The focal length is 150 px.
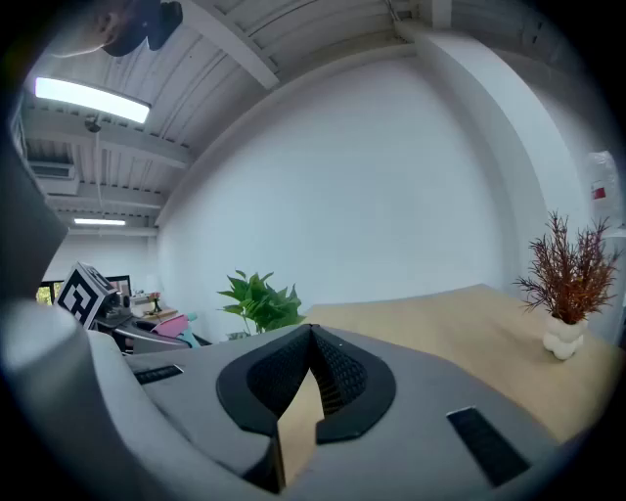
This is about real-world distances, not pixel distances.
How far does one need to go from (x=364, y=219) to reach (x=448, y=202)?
48.5 cm

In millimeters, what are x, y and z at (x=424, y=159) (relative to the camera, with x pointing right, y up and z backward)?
(625, 506, -639)

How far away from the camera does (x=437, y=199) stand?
2.083 ft

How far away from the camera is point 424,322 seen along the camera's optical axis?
17.02 inches

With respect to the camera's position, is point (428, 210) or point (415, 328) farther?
point (428, 210)

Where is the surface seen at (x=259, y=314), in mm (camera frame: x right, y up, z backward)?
(-122, -149, -308)

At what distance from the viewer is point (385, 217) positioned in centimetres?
75.4

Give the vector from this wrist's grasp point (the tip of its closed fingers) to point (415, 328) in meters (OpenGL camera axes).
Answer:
(0.360, -0.224, -0.313)

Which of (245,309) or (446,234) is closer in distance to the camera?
(245,309)

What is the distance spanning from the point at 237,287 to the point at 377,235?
2.348 ft

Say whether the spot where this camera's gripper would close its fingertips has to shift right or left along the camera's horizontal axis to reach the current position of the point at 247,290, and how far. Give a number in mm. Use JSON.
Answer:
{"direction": "left", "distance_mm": 154}

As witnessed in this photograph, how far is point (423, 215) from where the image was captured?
0.676 m

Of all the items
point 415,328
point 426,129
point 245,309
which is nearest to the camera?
point 245,309

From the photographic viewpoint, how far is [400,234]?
73.0 centimetres

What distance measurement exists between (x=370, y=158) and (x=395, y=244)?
0.522 metres

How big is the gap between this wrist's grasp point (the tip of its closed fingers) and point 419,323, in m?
0.563

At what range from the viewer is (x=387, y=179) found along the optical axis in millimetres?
735

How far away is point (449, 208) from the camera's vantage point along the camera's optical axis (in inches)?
24.10

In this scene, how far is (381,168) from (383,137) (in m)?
0.217

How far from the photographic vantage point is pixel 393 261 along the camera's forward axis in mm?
748

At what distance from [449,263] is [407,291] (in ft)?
0.915

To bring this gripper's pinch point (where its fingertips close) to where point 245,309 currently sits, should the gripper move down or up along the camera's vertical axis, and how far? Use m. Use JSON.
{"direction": "down", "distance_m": 0.087}

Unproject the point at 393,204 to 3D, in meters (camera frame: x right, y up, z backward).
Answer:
(0.437, 0.240, -0.734)

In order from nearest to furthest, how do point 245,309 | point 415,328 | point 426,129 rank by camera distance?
1. point 245,309
2. point 415,328
3. point 426,129

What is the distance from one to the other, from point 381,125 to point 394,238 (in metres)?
0.708

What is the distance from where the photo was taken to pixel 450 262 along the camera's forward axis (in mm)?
627

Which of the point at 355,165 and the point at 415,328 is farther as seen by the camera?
the point at 355,165
